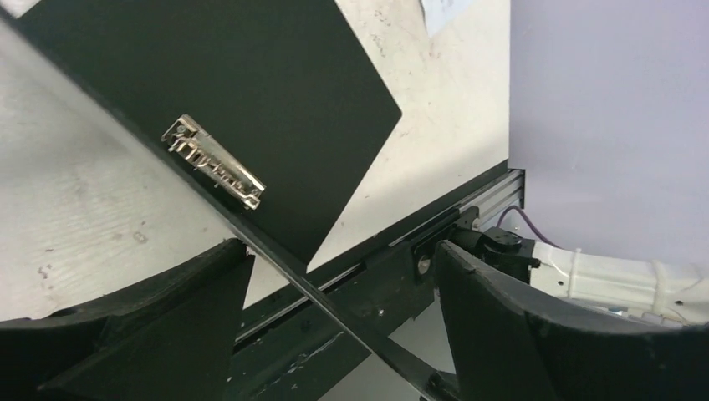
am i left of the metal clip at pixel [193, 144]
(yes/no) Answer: no
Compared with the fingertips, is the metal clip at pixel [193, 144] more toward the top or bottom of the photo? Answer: top
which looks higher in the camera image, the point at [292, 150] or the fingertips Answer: the point at [292, 150]
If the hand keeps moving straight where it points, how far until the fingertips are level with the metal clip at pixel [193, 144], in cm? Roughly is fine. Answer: 14
